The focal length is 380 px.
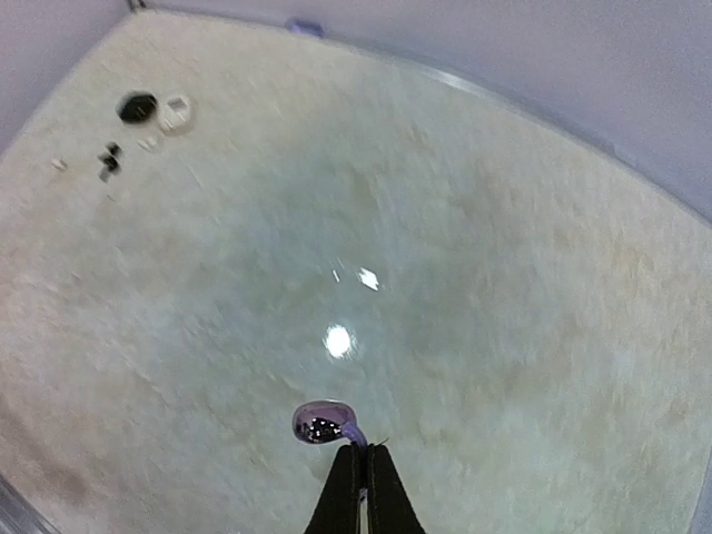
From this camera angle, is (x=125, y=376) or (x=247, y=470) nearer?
(x=247, y=470)

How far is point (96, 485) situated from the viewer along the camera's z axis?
10.60 inches

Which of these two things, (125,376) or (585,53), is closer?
(125,376)

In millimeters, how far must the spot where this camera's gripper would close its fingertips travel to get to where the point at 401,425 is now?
239

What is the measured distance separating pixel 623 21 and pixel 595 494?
1.692 ft

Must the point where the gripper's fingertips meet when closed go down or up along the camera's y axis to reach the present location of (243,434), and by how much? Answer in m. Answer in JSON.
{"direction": "down", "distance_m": 0.096}

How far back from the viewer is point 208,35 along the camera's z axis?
19.12 inches

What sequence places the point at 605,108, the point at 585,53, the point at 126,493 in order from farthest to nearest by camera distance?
the point at 605,108
the point at 585,53
the point at 126,493

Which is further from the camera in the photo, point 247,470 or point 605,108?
point 605,108

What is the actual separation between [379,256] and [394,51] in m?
0.326

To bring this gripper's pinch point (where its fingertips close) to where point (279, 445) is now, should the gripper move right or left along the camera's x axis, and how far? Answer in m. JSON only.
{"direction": "left", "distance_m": 0.069}

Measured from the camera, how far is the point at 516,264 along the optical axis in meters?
0.371

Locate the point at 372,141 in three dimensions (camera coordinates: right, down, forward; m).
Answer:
(0.016, -0.141, 0.416)

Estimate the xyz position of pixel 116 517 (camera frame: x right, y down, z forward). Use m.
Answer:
(-0.235, 0.245, 0.260)

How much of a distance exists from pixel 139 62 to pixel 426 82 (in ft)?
1.431

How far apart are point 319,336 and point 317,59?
1.212 feet

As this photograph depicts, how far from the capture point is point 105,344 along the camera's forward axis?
321 mm

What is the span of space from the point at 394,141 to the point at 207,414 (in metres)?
0.346

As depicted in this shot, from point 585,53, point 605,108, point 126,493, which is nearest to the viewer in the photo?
point 126,493

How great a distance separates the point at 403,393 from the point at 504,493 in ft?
0.462

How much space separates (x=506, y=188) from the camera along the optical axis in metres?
0.403

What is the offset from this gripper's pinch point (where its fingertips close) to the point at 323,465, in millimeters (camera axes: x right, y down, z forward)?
(-31, 120, 204)

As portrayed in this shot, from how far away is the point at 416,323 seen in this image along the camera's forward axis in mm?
346

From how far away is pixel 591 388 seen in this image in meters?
0.327

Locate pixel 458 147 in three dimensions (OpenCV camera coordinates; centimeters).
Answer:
(11.9, -13.9, 42.1)

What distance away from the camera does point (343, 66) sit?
1.517 ft

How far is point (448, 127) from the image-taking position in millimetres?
431
